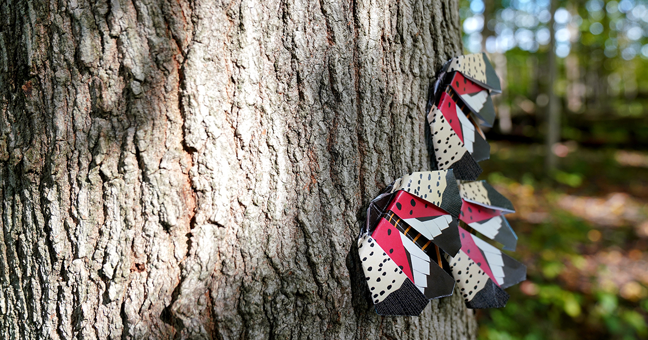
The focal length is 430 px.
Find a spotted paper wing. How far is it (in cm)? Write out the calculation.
Pixel: (457, 137)
Edges: (441, 93), (472, 179)
Span in the image = sqrt((472 - 441)^2 + (179 - 93)^2) = 91 px
True span ≈ 9.2 cm
Distance from the camera = focal length * true span / span in the image = 430 * 9.2 / 91 = 43.5 cm
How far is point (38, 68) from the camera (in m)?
0.34
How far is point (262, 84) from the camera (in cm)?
35.2
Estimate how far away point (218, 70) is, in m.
0.34
